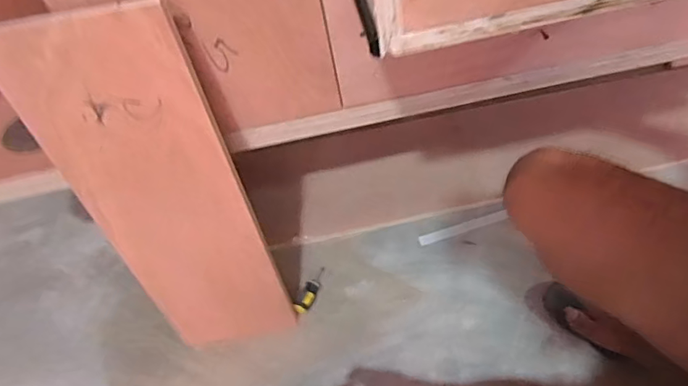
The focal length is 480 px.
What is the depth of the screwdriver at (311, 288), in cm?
91.2
